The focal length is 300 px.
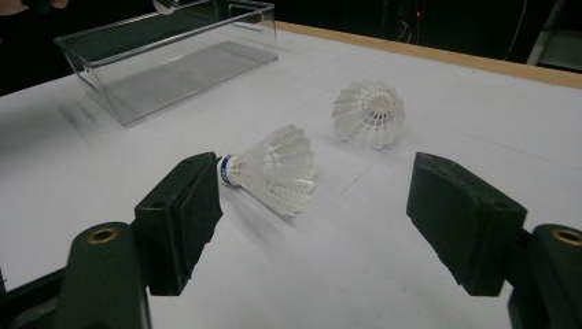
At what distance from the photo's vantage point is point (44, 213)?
24.6cm

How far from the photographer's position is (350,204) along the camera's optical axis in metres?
0.226

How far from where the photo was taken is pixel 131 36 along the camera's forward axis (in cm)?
42.0

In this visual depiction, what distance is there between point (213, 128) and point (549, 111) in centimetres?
34.5

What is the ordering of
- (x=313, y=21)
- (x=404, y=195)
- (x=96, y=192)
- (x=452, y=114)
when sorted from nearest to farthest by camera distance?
(x=404, y=195)
(x=96, y=192)
(x=452, y=114)
(x=313, y=21)

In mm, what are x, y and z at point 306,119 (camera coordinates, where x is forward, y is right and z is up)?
(321, 21, 49)

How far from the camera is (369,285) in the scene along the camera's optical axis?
6.96 inches

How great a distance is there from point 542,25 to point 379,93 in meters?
1.624

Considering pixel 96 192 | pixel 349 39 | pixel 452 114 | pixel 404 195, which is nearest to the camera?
pixel 404 195

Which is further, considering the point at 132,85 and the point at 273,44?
the point at 273,44

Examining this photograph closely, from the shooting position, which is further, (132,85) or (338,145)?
(132,85)

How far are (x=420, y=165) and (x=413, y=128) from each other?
0.722 feet

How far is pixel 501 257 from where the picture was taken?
69mm

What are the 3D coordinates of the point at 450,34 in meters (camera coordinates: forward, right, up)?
(1.604, 0.892, 0.711)

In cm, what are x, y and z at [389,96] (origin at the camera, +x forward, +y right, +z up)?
(25.2, 8.6, 5.8)

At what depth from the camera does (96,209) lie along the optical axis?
245 millimetres

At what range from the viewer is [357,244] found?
0.654ft

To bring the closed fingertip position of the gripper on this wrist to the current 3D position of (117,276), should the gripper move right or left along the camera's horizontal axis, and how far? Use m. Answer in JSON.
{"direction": "left", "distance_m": 0.039}

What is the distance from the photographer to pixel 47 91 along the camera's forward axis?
0.445m

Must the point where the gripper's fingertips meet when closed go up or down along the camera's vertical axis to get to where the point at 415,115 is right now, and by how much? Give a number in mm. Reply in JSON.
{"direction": "up", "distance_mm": 55}

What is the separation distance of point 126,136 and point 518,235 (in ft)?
1.157

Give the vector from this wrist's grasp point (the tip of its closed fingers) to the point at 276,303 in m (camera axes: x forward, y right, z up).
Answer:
(0.063, -0.015, -0.078)

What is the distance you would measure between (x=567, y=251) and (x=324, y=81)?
0.354m

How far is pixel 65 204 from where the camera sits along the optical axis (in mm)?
252

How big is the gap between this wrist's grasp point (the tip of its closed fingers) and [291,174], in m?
0.137

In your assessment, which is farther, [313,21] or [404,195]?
[313,21]

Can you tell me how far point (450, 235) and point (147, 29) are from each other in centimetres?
48.5
